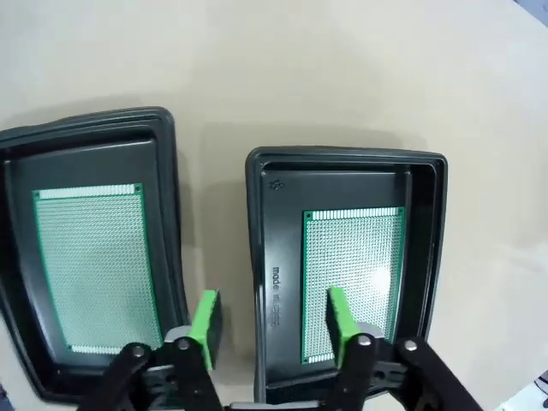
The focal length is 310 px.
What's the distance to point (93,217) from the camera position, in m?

0.171 m.

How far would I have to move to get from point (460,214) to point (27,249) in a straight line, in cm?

34.2 cm.

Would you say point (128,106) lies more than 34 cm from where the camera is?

Nope.

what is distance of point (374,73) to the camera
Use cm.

20.0 cm.

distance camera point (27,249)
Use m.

0.162 m.

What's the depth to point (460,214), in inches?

9.3 in.

